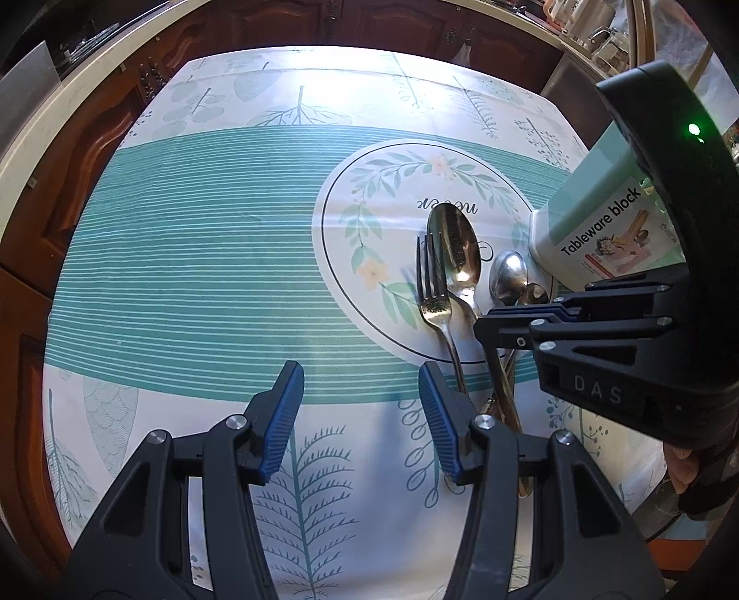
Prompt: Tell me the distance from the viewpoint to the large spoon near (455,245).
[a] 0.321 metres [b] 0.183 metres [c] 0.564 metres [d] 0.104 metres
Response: b

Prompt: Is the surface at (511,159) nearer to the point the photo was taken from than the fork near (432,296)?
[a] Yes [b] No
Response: b

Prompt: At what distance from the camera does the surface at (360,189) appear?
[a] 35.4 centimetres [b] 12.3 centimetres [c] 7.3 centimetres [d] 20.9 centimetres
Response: d

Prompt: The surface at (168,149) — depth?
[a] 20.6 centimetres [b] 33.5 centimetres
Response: a

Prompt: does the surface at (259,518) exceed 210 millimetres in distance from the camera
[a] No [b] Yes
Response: a

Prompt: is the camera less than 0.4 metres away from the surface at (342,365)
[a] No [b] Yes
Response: b

